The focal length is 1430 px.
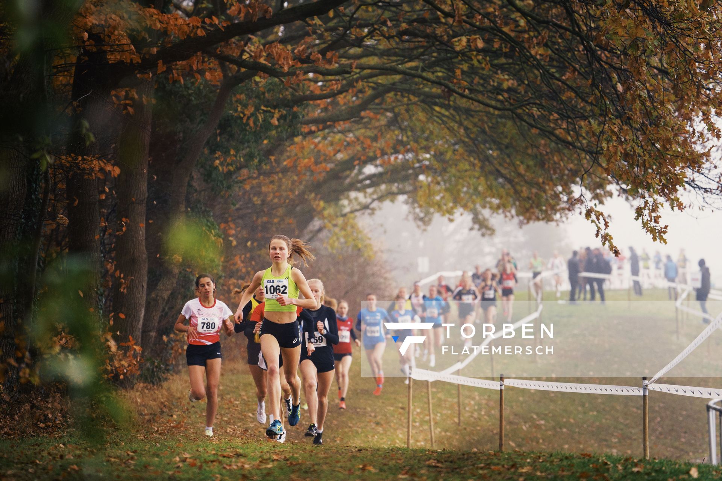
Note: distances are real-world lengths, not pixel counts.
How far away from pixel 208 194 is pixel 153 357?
33.2ft

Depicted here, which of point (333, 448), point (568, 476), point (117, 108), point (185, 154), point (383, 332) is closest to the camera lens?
point (568, 476)

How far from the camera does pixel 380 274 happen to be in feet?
197

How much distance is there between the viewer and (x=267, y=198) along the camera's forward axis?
158 feet

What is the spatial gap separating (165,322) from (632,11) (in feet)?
49.3

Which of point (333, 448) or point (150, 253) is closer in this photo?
point (333, 448)

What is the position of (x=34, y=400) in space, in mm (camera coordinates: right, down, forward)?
(-4569, 2233, 19937)

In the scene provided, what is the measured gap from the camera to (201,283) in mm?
18812

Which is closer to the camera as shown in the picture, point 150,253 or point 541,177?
point 150,253

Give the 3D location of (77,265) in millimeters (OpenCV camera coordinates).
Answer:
(-4359, 385, 21922)

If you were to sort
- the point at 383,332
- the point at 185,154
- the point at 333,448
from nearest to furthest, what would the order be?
the point at 333,448 < the point at 185,154 < the point at 383,332

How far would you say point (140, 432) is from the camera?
68.7 feet

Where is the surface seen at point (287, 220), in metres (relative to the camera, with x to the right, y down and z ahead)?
(-2.48, -0.70, 48.41)

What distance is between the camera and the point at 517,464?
47.9 ft

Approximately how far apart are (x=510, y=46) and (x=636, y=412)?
1576cm

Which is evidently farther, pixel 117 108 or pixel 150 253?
pixel 150 253

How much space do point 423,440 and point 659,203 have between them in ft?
35.4

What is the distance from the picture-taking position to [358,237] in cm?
5675

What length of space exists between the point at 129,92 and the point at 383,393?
1380cm

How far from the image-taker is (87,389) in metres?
21.7

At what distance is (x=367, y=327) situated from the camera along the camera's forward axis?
3153 centimetres

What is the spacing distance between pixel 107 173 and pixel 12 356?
7751 millimetres

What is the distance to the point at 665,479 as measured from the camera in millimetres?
12617
